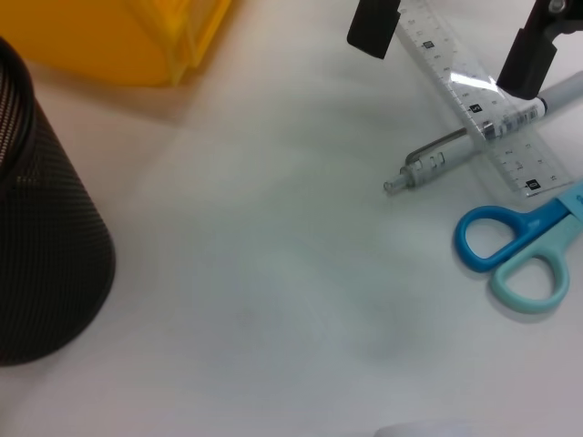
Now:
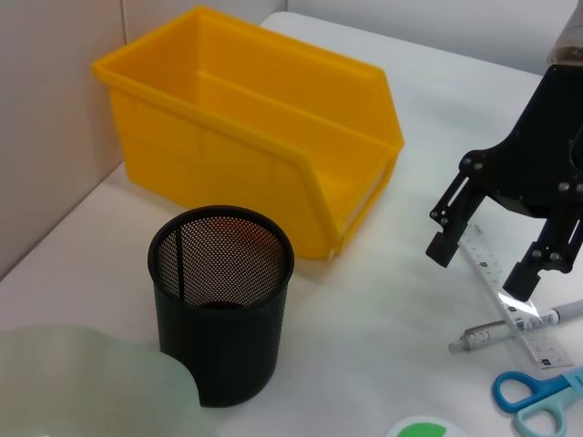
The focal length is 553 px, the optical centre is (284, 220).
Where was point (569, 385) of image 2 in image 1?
[569, 212]
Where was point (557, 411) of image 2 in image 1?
[554, 256]
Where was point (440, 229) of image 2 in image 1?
[360, 0]
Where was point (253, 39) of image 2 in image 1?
out of view
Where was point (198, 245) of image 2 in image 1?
out of view
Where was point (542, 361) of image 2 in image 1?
[527, 185]
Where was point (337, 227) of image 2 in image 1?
[166, 19]
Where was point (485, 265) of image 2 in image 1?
[432, 45]
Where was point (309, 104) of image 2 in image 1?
out of view
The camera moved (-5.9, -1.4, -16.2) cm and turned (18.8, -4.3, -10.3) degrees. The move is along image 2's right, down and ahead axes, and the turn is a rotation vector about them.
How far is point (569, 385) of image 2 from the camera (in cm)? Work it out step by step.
Same point in image 1: (569, 212)
Lens distortion: small
Without the rotation = (569, 212) rotated by (-18.8, 4.3, 10.3) degrees = (625, 465)
Disparity in y = 465 − 385 = 80 px
Pixels from centre = 465 − 220 = 245 px
Depth = (focal length × move down − pixels from centre × move ahead) ÷ disparity = (553 × (-1.4) − 245 × (-16.2)) ÷ 80 = (-774.2 − (-3969)) ÷ 80 = 3194.8 ÷ 80 = 39.9 cm
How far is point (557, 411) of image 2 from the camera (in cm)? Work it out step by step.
Same point in image 1: (554, 256)
Lens distortion: small
Without the rotation = (554, 256) rotated by (-18.8, 4.3, 10.3) degrees = (607, 516)
Disparity in y = 516 − 411 = 105 px
Pixels from centre = 516 − 220 = 296 px
Depth = (focal length × move down − pixels from centre × move ahead) ÷ disparity = (553 × (-1.4) − 296 × (-16.2)) ÷ 105 = (-774.2 − (-4795.2)) ÷ 105 = 4021 ÷ 105 = 38.3 cm
